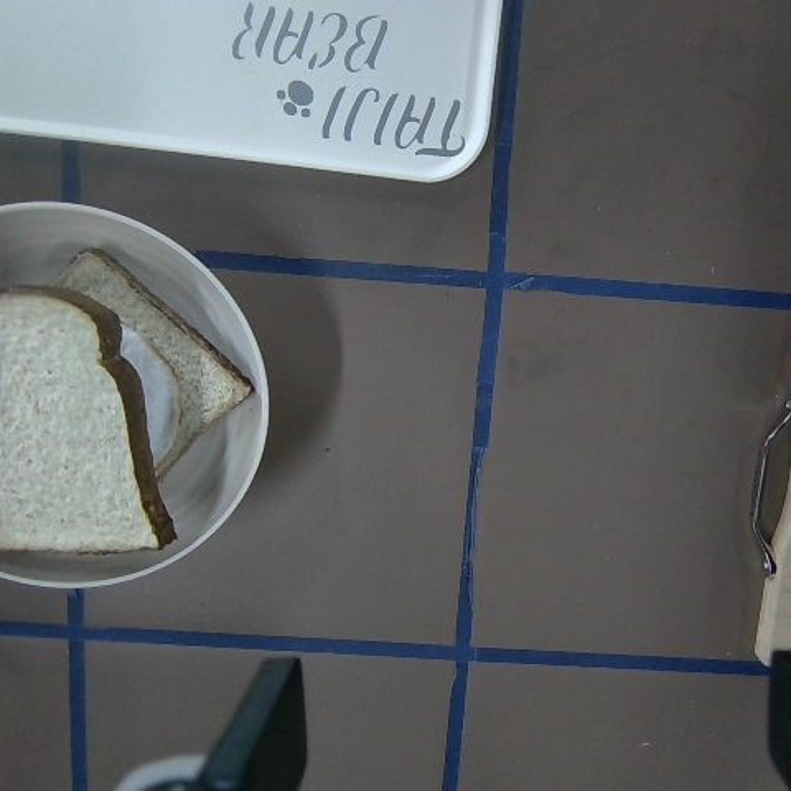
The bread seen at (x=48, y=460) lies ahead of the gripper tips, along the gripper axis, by 20 centimeters.
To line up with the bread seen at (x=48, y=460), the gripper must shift left.
